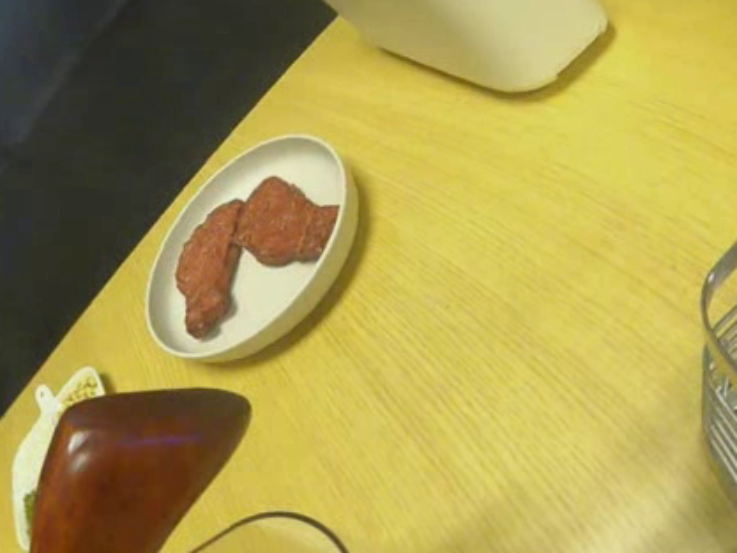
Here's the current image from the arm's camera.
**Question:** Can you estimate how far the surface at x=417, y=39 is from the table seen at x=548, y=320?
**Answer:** It's about 23.8 cm.

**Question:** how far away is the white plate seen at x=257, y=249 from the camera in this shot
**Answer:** That's 42.6 cm.

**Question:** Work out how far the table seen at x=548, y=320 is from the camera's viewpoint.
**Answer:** 27.9 cm from the camera.

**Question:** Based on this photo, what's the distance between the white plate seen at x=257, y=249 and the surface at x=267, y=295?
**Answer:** The distance is about 4.1 cm.

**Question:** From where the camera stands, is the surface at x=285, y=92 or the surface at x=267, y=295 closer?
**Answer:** The surface at x=267, y=295 is the nearer one.

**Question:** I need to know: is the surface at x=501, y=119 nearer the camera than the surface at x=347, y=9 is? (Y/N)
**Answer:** Y.

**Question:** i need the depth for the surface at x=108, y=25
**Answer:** About 61.8 cm from the camera.

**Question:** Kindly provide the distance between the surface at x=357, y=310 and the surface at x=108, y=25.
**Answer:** Approximately 55.1 cm.

